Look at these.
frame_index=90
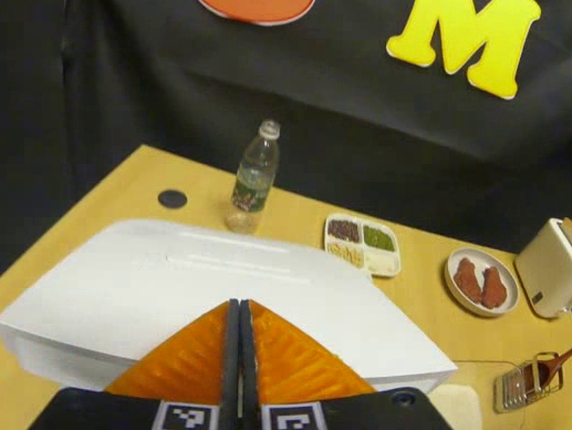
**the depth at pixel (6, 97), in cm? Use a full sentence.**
The camera is separated from pixel (6, 97) by 52.0cm.

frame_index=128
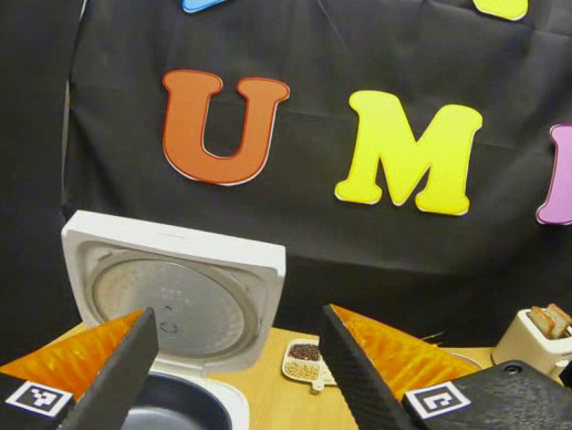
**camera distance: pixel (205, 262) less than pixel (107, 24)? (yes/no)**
Yes

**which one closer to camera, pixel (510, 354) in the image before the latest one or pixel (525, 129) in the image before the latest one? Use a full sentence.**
For pixel (510, 354) in the image before the latest one versus pixel (525, 129) in the image before the latest one, closer to the camera is pixel (510, 354) in the image before the latest one.

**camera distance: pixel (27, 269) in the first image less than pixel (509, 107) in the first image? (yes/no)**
Yes

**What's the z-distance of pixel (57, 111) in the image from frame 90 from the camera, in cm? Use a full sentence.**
The distance from the camera to pixel (57, 111) in the image from frame 90 is 67.8cm.

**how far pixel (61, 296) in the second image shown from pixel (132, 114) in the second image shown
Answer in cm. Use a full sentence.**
The vector from pixel (61, 296) in the second image shown to pixel (132, 114) in the second image shown has a length of 64.7cm.

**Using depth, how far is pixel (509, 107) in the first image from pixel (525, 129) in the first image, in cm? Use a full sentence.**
The distance of pixel (509, 107) in the first image from pixel (525, 129) in the first image is about 8.0cm.

